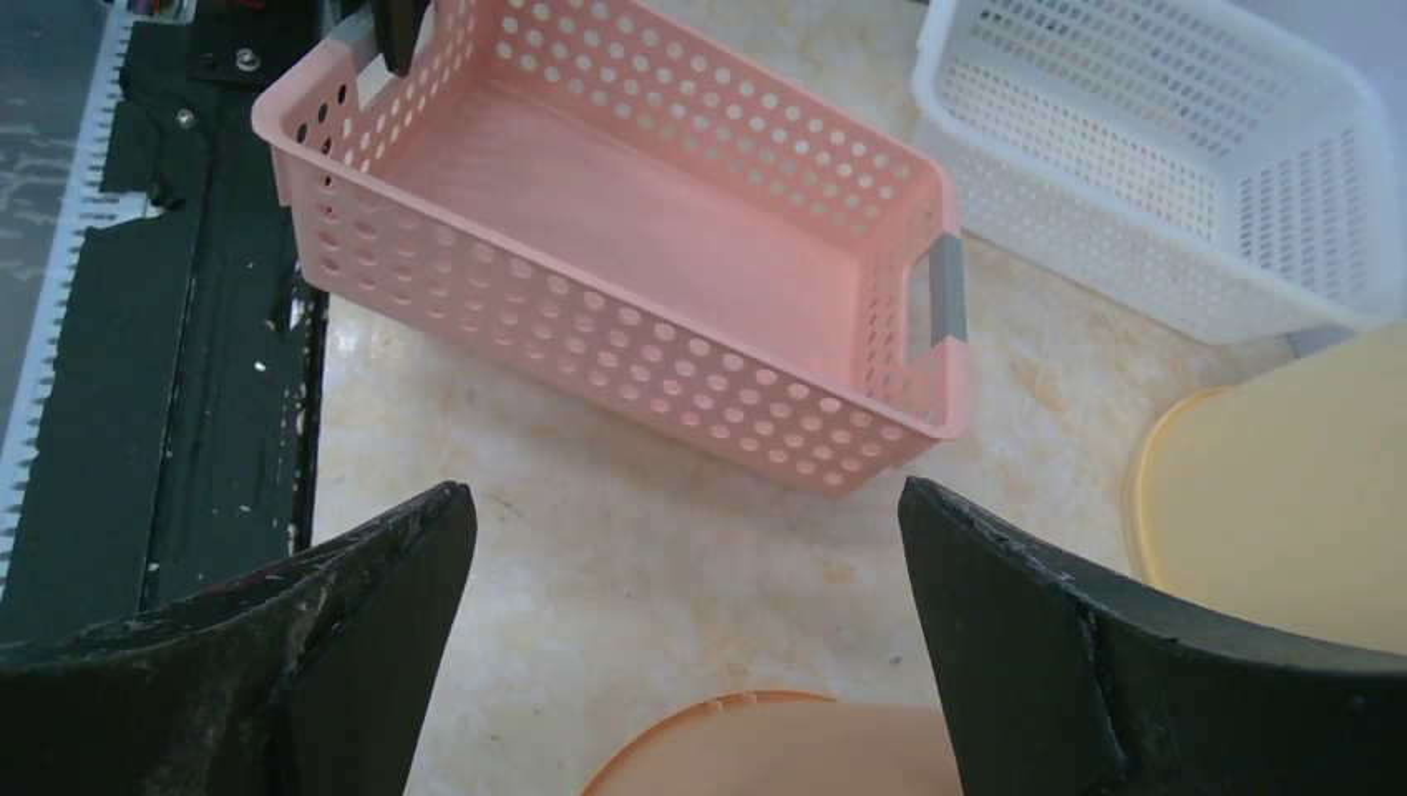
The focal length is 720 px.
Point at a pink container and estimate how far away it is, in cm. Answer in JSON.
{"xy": [588, 199], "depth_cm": 39.4}
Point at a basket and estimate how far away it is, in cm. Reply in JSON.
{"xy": [1160, 141], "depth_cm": 61.7}
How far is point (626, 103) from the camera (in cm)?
40.1
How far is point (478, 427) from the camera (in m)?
0.396
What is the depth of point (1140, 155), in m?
0.611
